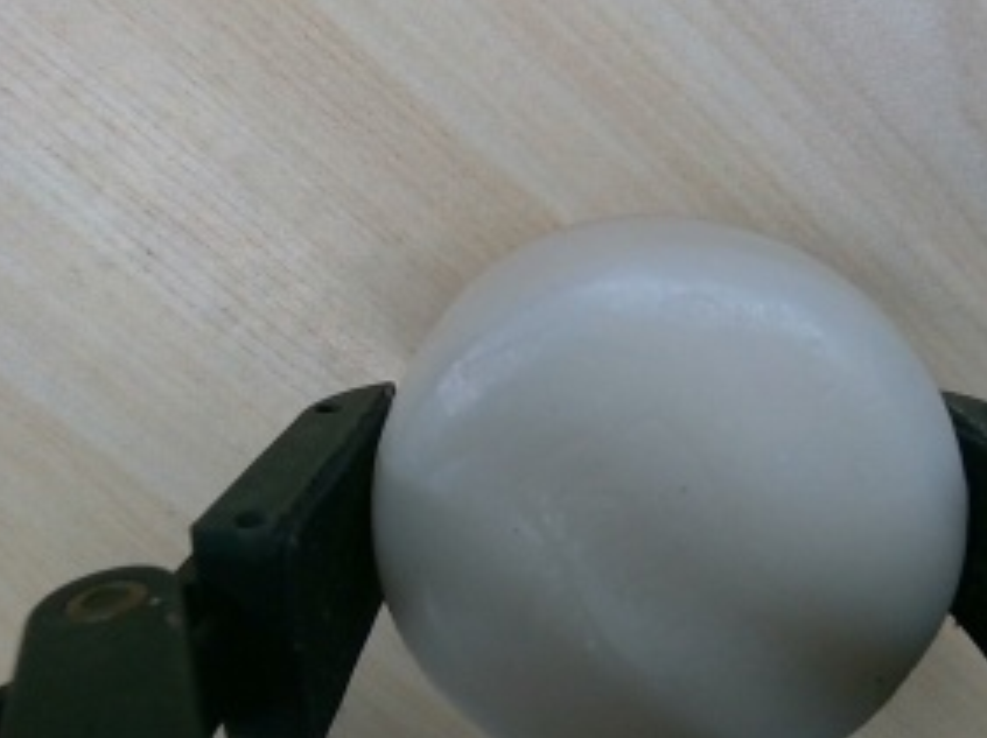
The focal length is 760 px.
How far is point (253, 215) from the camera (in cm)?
11.9
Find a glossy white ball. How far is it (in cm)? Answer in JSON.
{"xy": [666, 505], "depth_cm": 7.3}
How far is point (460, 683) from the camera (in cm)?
8.3
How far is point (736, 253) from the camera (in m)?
0.076
